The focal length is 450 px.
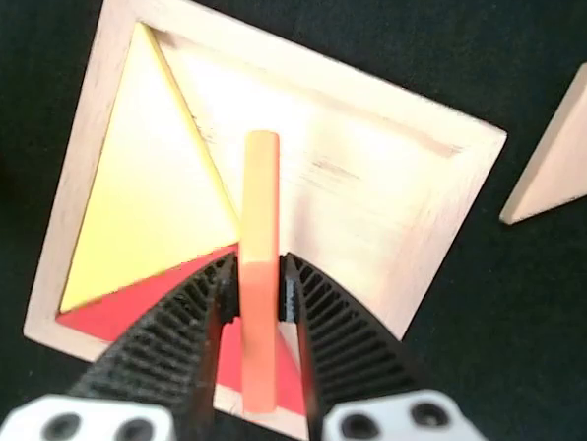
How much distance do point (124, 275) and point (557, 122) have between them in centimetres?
14.6

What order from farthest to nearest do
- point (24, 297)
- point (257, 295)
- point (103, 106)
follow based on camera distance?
1. point (24, 297)
2. point (103, 106)
3. point (257, 295)

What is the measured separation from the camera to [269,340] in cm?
12.4

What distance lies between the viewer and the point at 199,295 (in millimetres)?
109

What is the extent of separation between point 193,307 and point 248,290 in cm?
1.7

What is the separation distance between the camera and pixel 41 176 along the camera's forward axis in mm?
147

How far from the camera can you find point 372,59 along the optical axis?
134mm

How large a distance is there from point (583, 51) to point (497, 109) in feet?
0.09

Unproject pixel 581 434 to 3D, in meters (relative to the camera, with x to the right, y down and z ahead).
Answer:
(0.107, 0.080, 0.169)

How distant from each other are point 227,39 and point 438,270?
0.330 ft

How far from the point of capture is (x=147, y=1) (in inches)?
5.10

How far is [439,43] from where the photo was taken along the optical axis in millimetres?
132

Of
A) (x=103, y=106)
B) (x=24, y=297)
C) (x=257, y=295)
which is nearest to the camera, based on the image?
(x=257, y=295)

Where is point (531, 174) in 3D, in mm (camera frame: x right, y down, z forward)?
(73, -14, 140)

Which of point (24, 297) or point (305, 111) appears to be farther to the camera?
point (24, 297)

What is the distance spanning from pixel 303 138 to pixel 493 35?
63 millimetres

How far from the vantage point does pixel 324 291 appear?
4.51 inches

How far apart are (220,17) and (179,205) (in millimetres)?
59

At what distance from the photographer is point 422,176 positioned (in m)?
0.14

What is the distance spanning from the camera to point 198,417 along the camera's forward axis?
0.09 m

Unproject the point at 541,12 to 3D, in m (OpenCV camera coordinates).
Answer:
(0.072, -0.060, 0.129)

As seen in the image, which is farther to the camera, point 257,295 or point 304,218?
point 304,218
